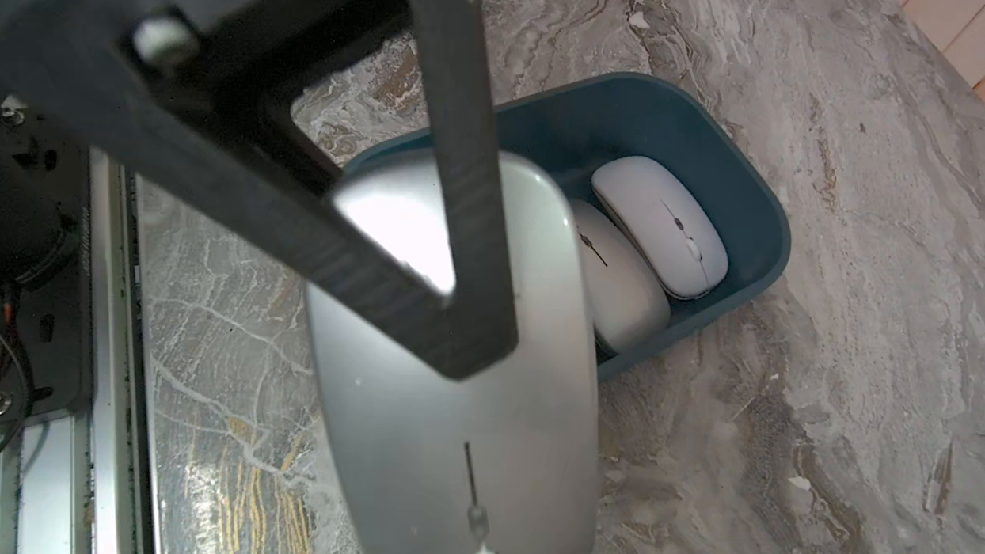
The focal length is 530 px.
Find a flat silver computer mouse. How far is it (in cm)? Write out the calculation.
Location: (457, 395)
Endpoints: (322, 405), (596, 369)
Size in the image = sqrt((596 - 322)^2 + (405 - 369)^2) = 276 px
Real size: about 5.5 cm
Depth = focal length * real size / size in the image = 530 * 5.5 / 276 = 10.6 cm
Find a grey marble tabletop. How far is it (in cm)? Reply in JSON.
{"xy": [885, 437], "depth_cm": 33.3}
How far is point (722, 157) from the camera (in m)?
0.343
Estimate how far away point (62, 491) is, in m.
0.256
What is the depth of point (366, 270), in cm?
8.7
